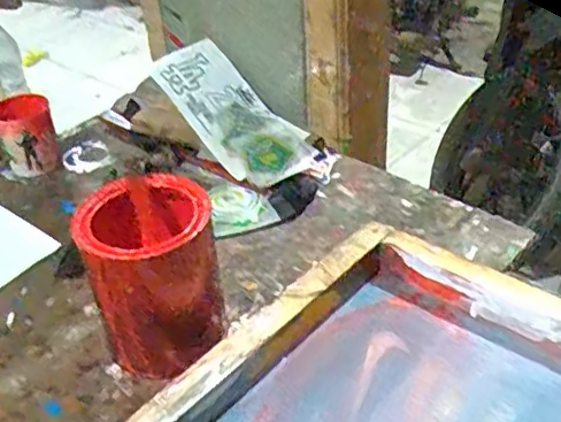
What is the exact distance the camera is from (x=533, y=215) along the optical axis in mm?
1539

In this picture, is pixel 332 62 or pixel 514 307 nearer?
pixel 514 307

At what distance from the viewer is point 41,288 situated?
2.336 ft

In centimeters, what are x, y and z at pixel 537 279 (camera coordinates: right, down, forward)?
(54.7, 14.7, 148.0)

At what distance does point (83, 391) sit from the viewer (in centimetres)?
58.0

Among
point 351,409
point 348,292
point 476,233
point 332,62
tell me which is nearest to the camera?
point 351,409

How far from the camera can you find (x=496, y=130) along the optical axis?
1657mm

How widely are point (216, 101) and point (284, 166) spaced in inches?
5.71

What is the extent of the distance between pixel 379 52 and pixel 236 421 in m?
0.519

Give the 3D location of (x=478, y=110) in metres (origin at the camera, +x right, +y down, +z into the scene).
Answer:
(0.484, -0.244, 1.694)

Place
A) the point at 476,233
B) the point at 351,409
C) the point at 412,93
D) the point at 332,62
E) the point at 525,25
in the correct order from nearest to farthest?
1. the point at 351,409
2. the point at 476,233
3. the point at 332,62
4. the point at 525,25
5. the point at 412,93

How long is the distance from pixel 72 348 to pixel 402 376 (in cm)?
29.1

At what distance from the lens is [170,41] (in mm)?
1001

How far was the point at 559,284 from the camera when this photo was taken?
145.7 centimetres

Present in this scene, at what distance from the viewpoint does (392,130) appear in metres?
2.173

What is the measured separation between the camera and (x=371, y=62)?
34.00 inches

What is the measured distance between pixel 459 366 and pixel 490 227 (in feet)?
0.700

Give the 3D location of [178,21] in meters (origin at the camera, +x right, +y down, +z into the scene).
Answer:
(-0.144, -0.269, 0.974)

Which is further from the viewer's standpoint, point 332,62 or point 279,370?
point 332,62

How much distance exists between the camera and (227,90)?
2.939ft

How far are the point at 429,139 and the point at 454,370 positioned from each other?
67.59 inches

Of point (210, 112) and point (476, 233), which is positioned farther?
point (210, 112)

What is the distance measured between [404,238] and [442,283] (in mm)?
71
